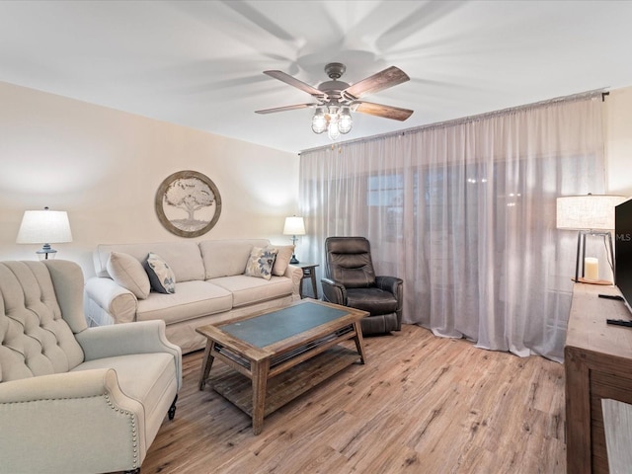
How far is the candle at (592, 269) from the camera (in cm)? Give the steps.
Opposite edges: (591, 257), (591, 281)
Physical size ≈ 20.0 cm
Apparent size = 281 − 257 = 24 px
Focal length ≈ 290 px
Distance from the camera = focal length × physical size / apparent size = 290 × 20.0 / 24 = 241.7 cm
